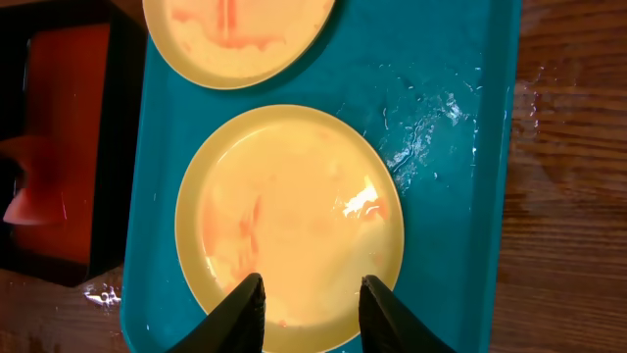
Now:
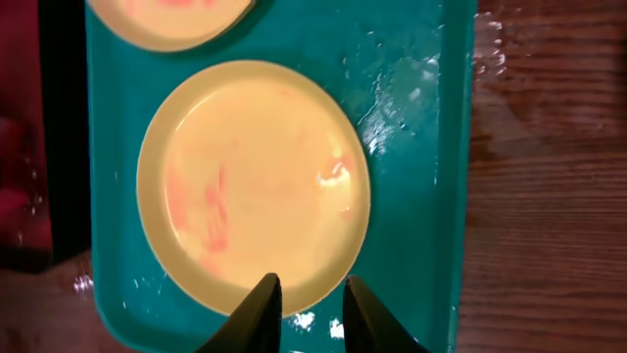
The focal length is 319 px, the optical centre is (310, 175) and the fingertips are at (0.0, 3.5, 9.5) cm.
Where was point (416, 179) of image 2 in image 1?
[449, 230]
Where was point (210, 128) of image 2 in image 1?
[250, 163]
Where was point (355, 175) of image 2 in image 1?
[389, 221]
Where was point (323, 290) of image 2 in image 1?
[349, 334]
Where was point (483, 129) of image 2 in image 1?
[517, 188]
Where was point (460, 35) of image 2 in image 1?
[499, 96]
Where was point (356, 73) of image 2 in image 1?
[394, 123]
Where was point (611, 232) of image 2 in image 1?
out of view
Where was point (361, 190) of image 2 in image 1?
[395, 236]
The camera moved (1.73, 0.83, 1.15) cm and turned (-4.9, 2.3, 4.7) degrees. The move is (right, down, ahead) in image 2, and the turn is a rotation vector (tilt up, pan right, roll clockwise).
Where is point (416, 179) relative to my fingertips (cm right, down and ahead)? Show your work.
Match in image 1: (449, 230)
Lens distortion: small
Corrected for the turn = (449, 230) rotated by (4.9, -2.3, -4.7) degrees = (436, 191)
Shift in x = 436 − 416 = 20 px
Pixels from centre = 436 − 310 = 126 px
Depth = (focal length × move right − pixels from centre × move ahead) ÷ shift = (319 × 1.73 − 126 × 1.15) ÷ 20 = (551.87 − 144.9) ÷ 20 = 406.97 ÷ 20 = 20.3 cm
Right of the camera = (x − centre x) × depth ÷ focal length = (416 − 310) × 20.3 ÷ 319 = 6.7 cm
Down from the camera = (y − centre y) × depth ÷ focal length = (179 − 175) × 20.3 ÷ 319 = 0.3 cm
Offset = (right, down, depth) − fingertips = (6.7, 0.3, 20.3) − (0.0, 3.5, 9.5) = (6.7, -3.2, 10.8) cm
Between the fingers? no
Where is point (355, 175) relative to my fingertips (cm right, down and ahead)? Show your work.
Match in image 1: (389, 221)
Lens distortion: small
Corrected for the turn = (389, 221) rotated by (4.9, -2.3, -4.7) degrees = (377, 187)
Shift in x = 377 − 355 = 22 px
Pixels from centre = 377 − 310 = 67 px
Depth = (focal length × move right − pixels from centre × move ahead) ÷ shift = (319 × 1.73 − 67 × 1.15) ÷ 22 = (551.87 − 77.05) ÷ 22 = 474.82 ÷ 22 = 21.6 cm
Right of the camera = (x − centre x) × depth ÷ focal length = (355 − 310) × 21.6 ÷ 319 = 3.0 cm
Down from the camera = (y − centre y) × depth ÷ focal length = (175 − 175) × 21.6 ÷ 319 = 0.0 cm
Offset = (right, down, depth) − fingertips = (3.0, 0.0, 21.6) − (0.0, 3.5, 9.5) = (3.0, -3.5, 12.1) cm
Between the fingers? no
